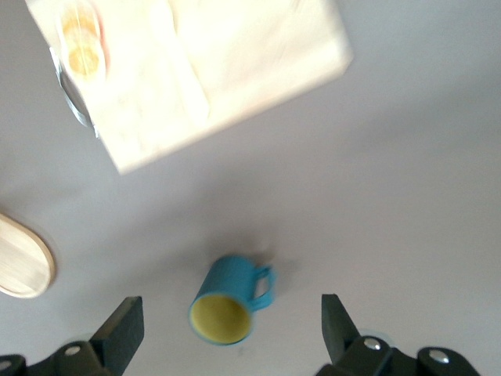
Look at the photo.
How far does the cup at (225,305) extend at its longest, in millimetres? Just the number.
115
